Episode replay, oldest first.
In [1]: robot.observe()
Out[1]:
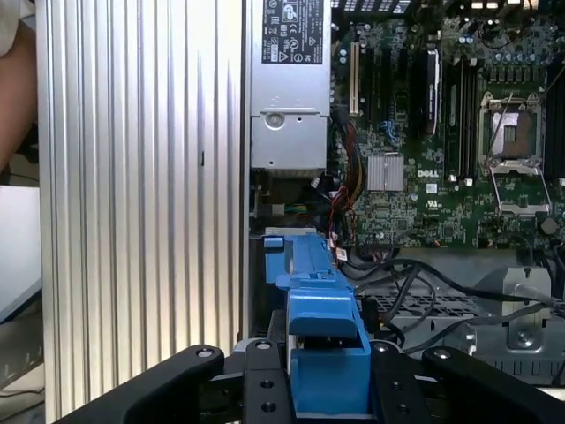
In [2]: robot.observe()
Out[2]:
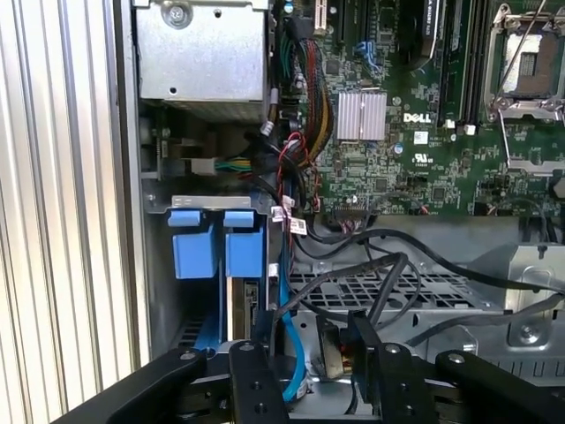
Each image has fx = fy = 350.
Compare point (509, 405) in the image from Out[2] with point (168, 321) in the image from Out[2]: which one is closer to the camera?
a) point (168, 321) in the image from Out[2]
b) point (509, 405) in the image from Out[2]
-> b
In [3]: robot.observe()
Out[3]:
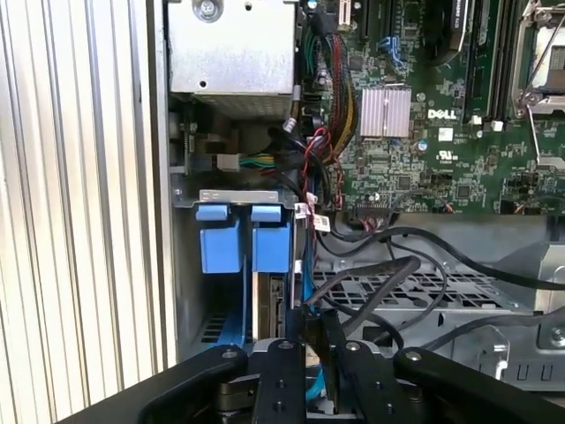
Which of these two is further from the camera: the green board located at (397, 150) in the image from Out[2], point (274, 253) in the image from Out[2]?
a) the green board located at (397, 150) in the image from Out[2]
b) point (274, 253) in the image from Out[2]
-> a
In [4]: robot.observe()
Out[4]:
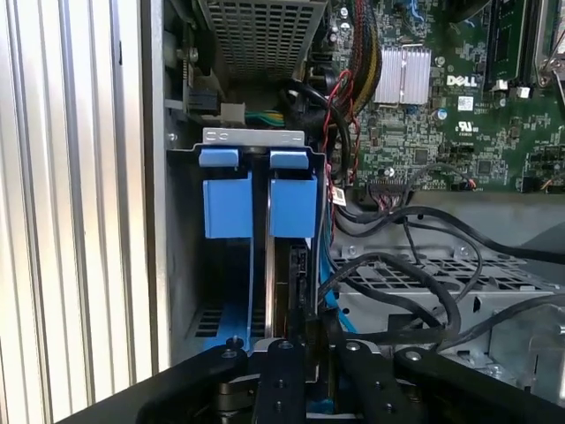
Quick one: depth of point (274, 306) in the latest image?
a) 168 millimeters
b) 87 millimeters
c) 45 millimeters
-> a
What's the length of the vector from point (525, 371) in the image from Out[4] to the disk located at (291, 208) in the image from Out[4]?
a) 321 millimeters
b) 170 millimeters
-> b
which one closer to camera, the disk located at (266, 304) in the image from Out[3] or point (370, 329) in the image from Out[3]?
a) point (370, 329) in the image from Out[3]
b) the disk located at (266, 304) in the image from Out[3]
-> b
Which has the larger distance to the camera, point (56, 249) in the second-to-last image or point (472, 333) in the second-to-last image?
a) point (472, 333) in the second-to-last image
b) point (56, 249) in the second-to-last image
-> b
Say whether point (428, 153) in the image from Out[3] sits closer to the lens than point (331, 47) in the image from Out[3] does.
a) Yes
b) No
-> b
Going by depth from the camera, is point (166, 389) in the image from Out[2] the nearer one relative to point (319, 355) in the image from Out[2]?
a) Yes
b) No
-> a
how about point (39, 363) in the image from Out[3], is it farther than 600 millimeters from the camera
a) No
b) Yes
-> a
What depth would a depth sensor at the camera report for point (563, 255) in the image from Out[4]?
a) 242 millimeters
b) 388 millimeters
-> a
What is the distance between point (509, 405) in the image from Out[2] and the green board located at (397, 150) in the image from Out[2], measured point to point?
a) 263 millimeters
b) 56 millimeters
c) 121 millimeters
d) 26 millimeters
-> a
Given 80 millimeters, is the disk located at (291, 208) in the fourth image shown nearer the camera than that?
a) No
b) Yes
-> a
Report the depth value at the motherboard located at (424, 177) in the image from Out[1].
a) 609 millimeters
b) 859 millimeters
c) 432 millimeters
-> c
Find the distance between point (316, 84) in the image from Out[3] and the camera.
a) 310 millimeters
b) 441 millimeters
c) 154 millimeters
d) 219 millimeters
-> a
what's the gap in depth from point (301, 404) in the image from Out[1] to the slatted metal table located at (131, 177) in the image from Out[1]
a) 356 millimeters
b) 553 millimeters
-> a
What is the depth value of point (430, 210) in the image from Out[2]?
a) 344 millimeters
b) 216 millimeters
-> a
